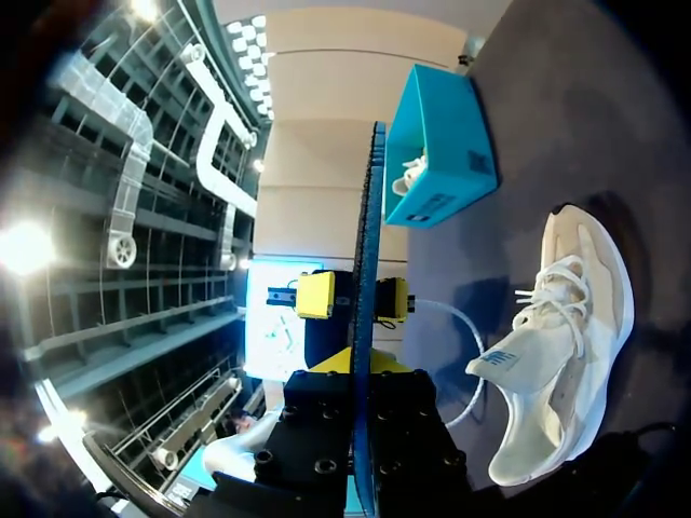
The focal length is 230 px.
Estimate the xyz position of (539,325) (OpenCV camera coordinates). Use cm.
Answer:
(15.1, 5.1, 14.4)

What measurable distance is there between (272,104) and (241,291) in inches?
221.08

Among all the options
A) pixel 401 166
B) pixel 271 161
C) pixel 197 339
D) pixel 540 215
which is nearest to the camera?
pixel 540 215

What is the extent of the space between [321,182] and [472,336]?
193.4cm

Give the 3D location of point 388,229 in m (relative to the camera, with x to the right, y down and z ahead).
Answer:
(0.251, -0.334, 2.071)

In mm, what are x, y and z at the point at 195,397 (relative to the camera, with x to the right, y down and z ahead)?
(-4519, 3625, 4204)

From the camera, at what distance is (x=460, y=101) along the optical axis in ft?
1.110

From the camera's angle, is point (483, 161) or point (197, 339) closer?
point (483, 161)

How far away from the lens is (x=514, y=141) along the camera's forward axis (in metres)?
0.269

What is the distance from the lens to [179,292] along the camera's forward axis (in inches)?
171.20

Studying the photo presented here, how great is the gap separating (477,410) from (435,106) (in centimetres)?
57.8

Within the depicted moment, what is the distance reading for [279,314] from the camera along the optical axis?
1756 millimetres

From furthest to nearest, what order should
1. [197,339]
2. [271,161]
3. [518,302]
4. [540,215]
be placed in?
[197,339]
[271,161]
[518,302]
[540,215]

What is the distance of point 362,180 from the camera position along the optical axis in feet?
6.675

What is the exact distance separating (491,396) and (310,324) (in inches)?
13.39

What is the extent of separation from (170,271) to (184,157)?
8.748 feet

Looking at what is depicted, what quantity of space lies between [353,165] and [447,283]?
1812 mm

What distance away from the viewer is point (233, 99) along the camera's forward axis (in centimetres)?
388.0

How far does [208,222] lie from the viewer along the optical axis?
5042 mm

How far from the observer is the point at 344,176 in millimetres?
2020

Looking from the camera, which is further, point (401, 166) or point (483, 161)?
point (401, 166)

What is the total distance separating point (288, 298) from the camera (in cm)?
19.5

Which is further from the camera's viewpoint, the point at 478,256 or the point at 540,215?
the point at 478,256
